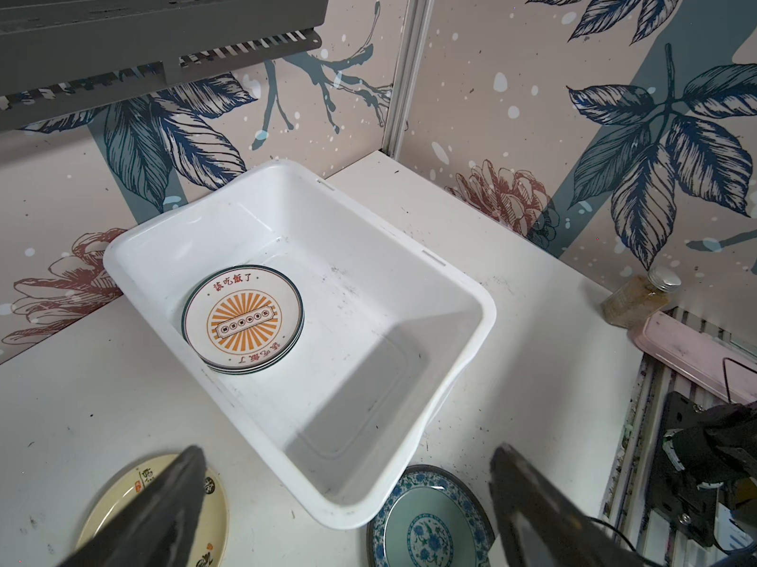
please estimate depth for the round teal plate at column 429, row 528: ~0.382 m.
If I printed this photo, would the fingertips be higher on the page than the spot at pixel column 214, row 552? Yes.
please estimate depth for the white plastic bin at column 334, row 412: ~0.450 m.
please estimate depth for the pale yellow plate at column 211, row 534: ~0.356 m.
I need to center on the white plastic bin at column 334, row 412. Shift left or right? Left.
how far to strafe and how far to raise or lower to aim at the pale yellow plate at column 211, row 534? Left: 0.148 m; down: 0.313 m.
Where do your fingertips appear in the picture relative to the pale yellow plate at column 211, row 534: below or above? Above.
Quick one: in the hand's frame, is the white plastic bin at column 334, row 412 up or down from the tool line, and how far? Down: 0.274 m.
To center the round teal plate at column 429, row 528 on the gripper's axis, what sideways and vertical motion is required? Right: 0.102 m; down: 0.335 m.
